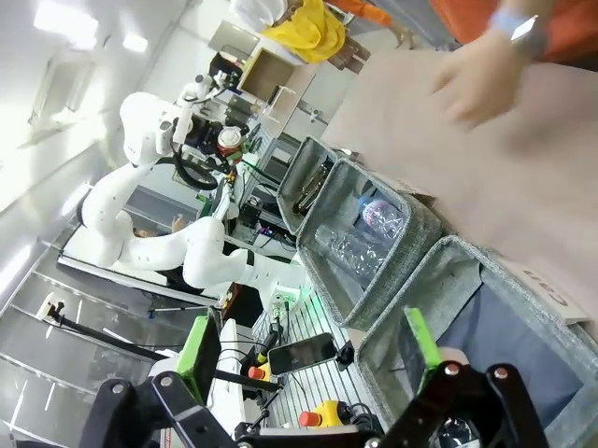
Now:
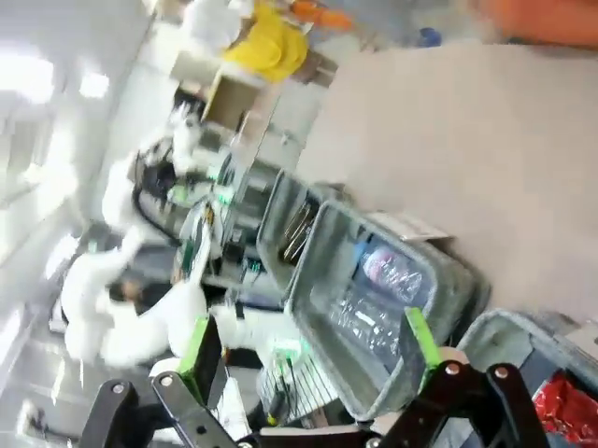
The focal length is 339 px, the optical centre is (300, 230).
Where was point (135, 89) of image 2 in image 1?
[174, 50]
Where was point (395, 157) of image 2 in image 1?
[402, 134]
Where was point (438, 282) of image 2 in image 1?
[412, 216]
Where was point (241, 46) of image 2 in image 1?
[284, 25]
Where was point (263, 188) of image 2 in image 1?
[285, 160]
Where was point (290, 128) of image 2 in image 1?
[319, 107]
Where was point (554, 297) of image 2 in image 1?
[502, 243]
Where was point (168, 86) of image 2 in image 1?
[206, 52]
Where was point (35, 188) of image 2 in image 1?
[66, 129]
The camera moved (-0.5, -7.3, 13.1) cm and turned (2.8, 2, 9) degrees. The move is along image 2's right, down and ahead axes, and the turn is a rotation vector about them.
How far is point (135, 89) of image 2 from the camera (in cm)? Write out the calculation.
Match in image 1: (174, 50)
Lens distortion: too large to triangulate
Estimated depth ≈ 469.3 cm
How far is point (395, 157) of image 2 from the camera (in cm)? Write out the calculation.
Match in image 1: (402, 134)
Lens distortion: too large to triangulate
Estimated depth ≈ 58.7 cm
